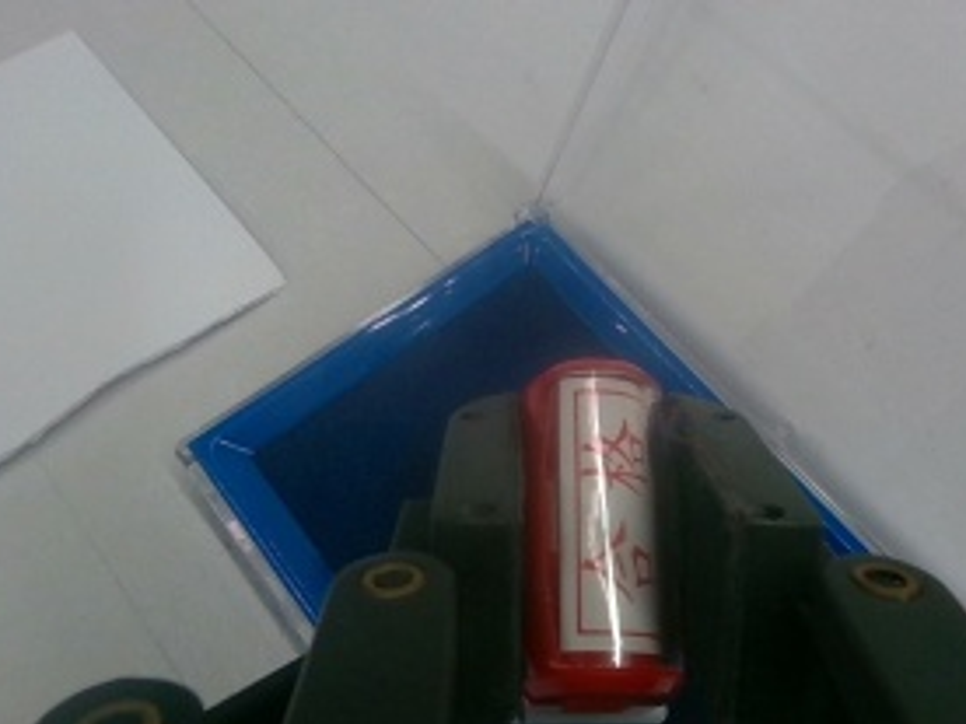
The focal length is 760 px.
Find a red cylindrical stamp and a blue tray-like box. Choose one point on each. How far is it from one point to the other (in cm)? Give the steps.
Red cylindrical stamp: pixel (593, 620), depth ≈ 8.2 cm
Blue tray-like box: pixel (309, 463), depth ≈ 13.8 cm
Gap across the image ≈ 4.8 cm
Depth gap = 13.8 − 8.2 = 5.6 cm
Total distance = √(gap across the image² + depth gap²) = √(4.8² + 5.6²) = 7.4 cm
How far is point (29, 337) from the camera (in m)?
0.162
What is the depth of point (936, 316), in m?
0.173
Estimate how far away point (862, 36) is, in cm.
20.9
